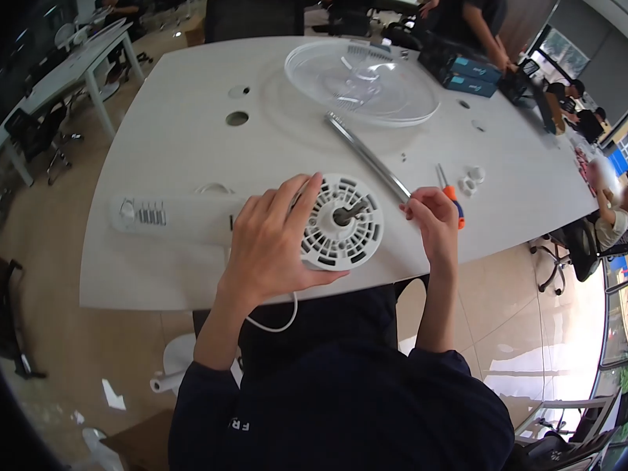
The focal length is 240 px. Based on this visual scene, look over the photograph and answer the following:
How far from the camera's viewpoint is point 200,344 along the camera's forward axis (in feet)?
1.067

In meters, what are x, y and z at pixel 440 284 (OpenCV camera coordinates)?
(0.212, 0.088, 0.363)

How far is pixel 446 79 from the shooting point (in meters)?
0.665

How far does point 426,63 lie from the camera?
0.691 m

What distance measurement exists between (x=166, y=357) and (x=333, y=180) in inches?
41.47

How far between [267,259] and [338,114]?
0.449m

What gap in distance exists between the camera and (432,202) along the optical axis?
35.3 cm

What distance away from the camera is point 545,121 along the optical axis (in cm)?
64.8

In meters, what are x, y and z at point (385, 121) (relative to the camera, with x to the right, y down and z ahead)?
(0.177, -0.288, 0.543)

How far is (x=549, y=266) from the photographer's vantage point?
3.700ft

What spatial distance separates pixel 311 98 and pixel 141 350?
143.9cm

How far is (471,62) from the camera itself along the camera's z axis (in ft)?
1.957

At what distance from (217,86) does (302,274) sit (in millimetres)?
624

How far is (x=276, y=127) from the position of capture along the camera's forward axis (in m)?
0.514

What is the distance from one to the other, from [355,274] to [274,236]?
0.230 m

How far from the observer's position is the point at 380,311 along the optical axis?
1.674ft

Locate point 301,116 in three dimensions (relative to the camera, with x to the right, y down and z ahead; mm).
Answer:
(-36, -285, 534)
